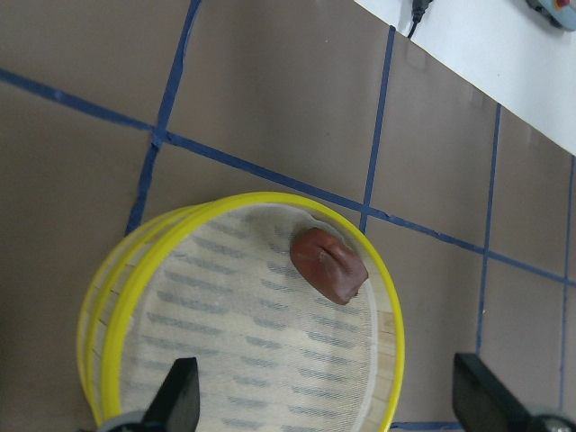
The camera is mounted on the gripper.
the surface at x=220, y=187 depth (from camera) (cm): 38.7
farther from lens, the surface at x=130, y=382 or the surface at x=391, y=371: surface at x=391, y=371
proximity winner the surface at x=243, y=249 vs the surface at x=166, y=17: surface at x=243, y=249
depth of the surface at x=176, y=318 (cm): 26.9
